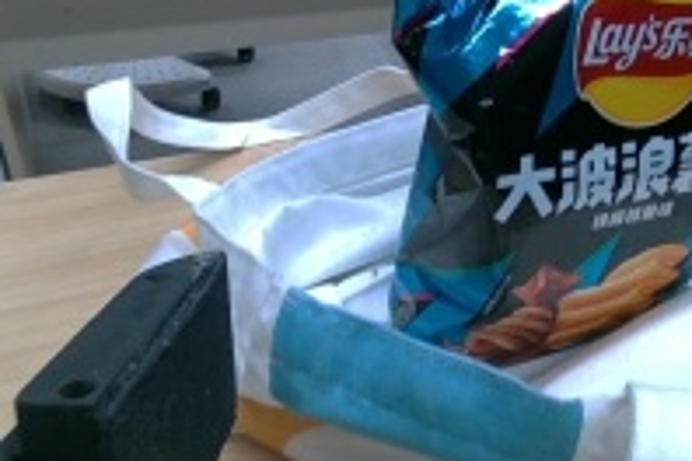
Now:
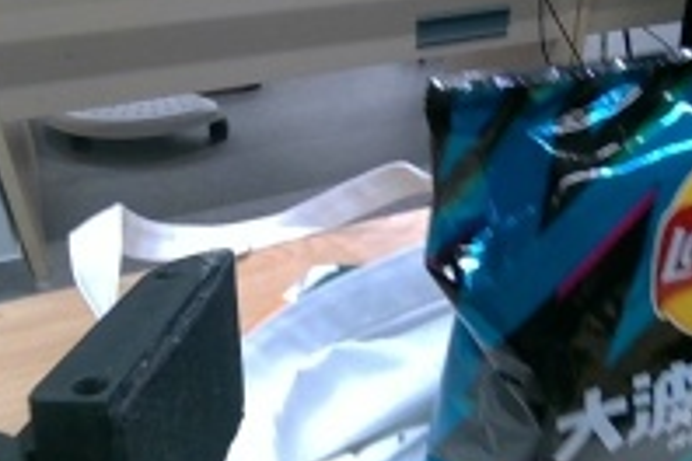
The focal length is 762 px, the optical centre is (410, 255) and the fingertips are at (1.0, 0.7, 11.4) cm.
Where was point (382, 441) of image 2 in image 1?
[359, 275]
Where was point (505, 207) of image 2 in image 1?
out of view
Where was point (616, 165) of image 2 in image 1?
out of view
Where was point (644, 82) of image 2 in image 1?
out of view
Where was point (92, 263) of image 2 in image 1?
[108, 112]
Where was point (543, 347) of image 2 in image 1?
[484, 110]
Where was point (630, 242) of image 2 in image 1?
[557, 27]
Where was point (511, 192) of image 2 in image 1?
out of view
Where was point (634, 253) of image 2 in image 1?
[560, 36]
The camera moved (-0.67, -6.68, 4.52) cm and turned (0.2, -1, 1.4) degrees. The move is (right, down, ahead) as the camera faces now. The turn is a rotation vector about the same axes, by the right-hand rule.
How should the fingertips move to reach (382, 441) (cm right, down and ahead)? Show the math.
Same point in image 1: (359, 275)
Lens distortion: small
Without the rotation = (359, 275) rotated by (-0.2, 1, -1.4) degrees = (373, 279)
Shift in y = 279 - 441 = -162 px
Pixels from centre = 279 - 255 = 24 px
Depth = (focal length · move down - pixels from centre · move ahead) / shift = (762 · (-6.68) - 24 · 4.52) / (-162) = (-5090.16 - 108.48) / (-162) = -5198.64 / (-162) = 32.1 cm
Right of the camera = (x - centre x) · depth / focal length = (382 - 410) · 32.1 / 762 = -1.2 cm
Down from the camera = (y - centre y) · depth / focal length = (441 - 255) · 32.1 / 762 = 7.8 cm
Offset = (right, down, depth) - fingertips = (-1.2, 7.8, 32.1) - (1.0, 0.7, 11.4) = (-2.2, 7.1, 20.7) cm
If I closed now, would that point be between the fingertips? no
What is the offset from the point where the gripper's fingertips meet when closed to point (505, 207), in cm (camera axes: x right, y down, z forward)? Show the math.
Same point in image 1: out of view, so can't triangulate
Depth ≈ 17.8 cm
Right of the camera = (x - centre x) · depth / focal length = (505 - 410) · 17.8 / 762 = 2.2 cm
Down from the camera = (y - centre y) · depth / focal length = (207 - 255) · 17.8 / 762 = -1.1 cm
Offset = (right, down, depth) - fingertips = (2.2, -1.1, 17.8) - (1.0, 0.7, 11.4) = (1.2, -1.8, 6.4) cm
If I closed now, would that point be between the fingertips? no
